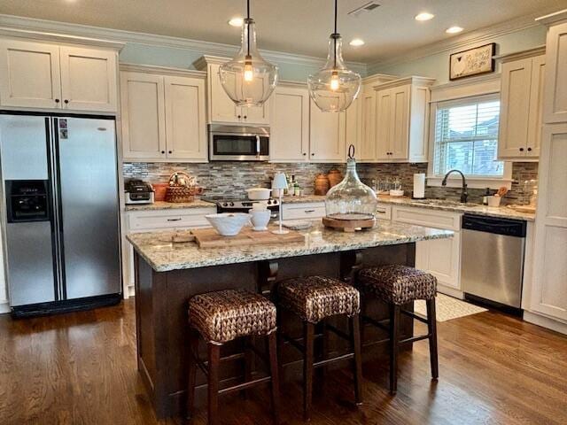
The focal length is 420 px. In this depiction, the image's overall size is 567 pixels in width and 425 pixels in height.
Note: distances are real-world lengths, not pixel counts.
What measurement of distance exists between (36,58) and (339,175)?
372 centimetres

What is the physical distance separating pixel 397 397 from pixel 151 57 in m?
4.14

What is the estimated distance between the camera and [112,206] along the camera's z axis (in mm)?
3939

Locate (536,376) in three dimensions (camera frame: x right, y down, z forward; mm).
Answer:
(1600, 1039, 2656)

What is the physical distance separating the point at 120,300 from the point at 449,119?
412cm

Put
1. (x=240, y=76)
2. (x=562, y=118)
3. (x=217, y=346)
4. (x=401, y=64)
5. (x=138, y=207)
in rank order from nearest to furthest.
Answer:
(x=217, y=346) < (x=240, y=76) < (x=562, y=118) < (x=138, y=207) < (x=401, y=64)

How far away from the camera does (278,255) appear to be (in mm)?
2168

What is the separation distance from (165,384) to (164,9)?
312cm

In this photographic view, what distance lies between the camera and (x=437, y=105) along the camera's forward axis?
196 inches

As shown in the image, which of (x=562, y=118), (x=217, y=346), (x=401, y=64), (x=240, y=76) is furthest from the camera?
(x=401, y=64)

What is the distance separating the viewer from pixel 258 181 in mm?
5367

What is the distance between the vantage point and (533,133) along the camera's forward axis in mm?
3666

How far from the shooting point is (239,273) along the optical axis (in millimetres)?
2402

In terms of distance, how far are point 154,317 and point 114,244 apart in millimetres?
2054

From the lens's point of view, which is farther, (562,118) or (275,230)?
(562,118)

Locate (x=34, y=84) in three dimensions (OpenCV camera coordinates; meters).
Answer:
(-2.17, -1.11, 3.66)

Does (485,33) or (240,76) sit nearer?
(240,76)

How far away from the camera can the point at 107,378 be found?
2646mm

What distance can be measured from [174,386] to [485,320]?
2703 mm

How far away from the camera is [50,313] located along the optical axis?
12.4ft

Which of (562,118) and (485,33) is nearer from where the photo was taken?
(562,118)

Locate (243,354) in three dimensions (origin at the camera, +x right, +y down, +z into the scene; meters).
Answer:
(-0.22, 0.78, 2.30)

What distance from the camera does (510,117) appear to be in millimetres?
3846
